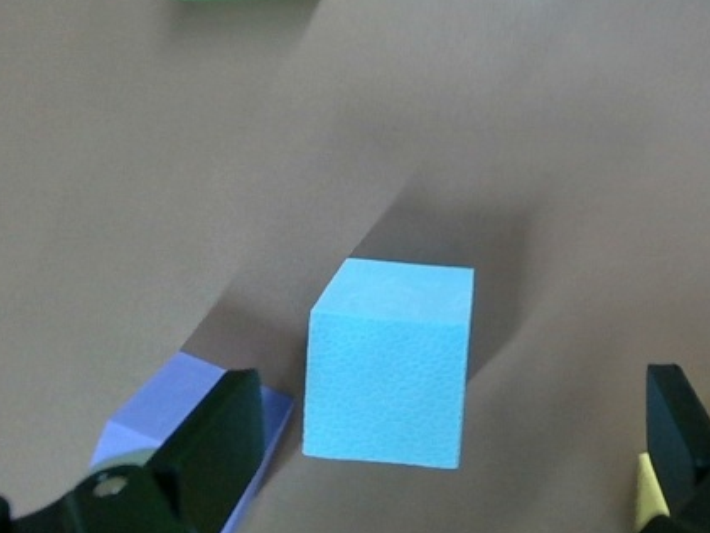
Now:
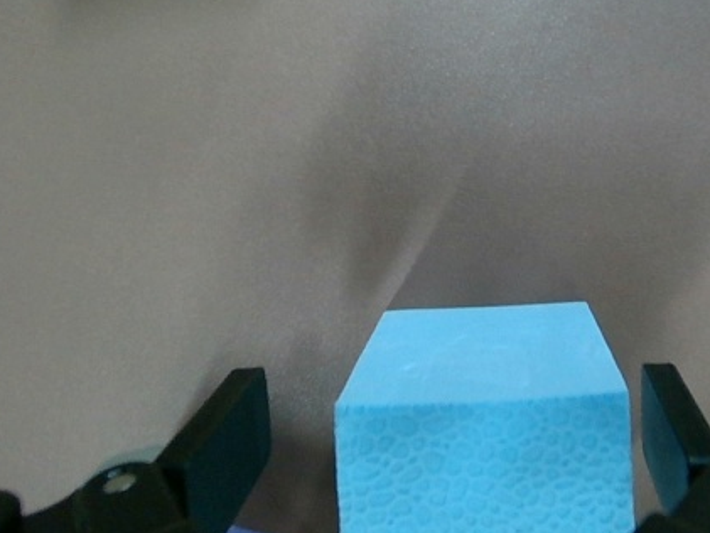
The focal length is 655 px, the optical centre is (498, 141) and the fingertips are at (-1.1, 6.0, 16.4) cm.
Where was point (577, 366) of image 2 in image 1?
[448, 308]
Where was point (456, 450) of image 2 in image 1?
[373, 342]
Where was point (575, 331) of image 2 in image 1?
[457, 287]
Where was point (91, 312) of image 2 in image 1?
[162, 234]
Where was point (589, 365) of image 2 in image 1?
[455, 308]
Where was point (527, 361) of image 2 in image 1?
[421, 301]
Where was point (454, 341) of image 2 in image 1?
[384, 283]
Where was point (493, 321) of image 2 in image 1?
[411, 273]
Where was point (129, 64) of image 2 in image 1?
[201, 82]
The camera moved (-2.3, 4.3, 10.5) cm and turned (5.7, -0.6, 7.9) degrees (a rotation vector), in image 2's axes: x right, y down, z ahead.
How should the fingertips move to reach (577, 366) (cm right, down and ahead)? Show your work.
Match in image 1: (448, 308)
Lens distortion: small
Without the rotation = (448, 308) rotated by (-5.7, 0.6, -7.9) degrees = (482, 384)
Parallax in x = 482 - 577 = -95 px
Pixels from centre = 482 - 498 = -16 px
Depth = (focal length × move right - pixels from centre × move ahead) / parallax = (655 × (-2.3) - (-16) × 10.5) / (-95) = (-1506.5 - (-168)) / (-95) = -1338.5 / (-95) = 14.1 cm
Right of the camera = (x - centre x) × depth / focal length = (577 - 498) × 14.1 / 655 = 1.7 cm
Down from the camera = (y - centre y) × depth / focal length = (366 - 141) × 14.1 / 655 = 4.8 cm
Offset = (right, down, depth) - fingertips = (1.7, 4.8, 14.1) - (-1.1, 6.0, 16.4) = (2.8, -1.2, -2.3) cm
Would the fingertips close on that exact spot? maybe
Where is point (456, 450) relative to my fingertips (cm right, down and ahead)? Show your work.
Match in image 1: (373, 342)
Lens distortion: small
Without the rotation = (373, 342) rotated by (-5.7, 0.6, -7.9) degrees = (410, 431)
Parallax in x = 410 - 456 = -46 px
Pixels from centre = 410 - 498 = -88 px
Depth = (focal length × move right - pixels from centre × move ahead) / parallax = (655 × (-2.3) - (-88) × 10.5) / (-46) = (-1506.5 - (-924)) / (-46) = -582.5 / (-46) = 12.7 cm
Right of the camera = (x - centre x) × depth / focal length = (456 - 498) × 12.7 / 655 = -0.8 cm
Down from the camera = (y - centre y) × depth / focal length = (450 - 141) × 12.7 / 655 = 6.0 cm
Offset = (right, down, depth) - fingertips = (-0.8, 6.0, 12.7) - (-1.1, 6.0, 16.4) = (0.3, 0.0, -3.7) cm
Would the fingertips close on that exact spot? maybe
